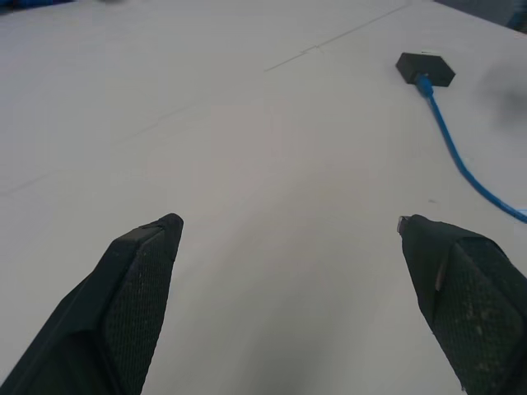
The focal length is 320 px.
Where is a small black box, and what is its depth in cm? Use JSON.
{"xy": [410, 65], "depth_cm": 36.4}
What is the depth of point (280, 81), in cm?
34.1
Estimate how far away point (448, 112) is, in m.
0.330
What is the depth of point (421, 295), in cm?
8.5
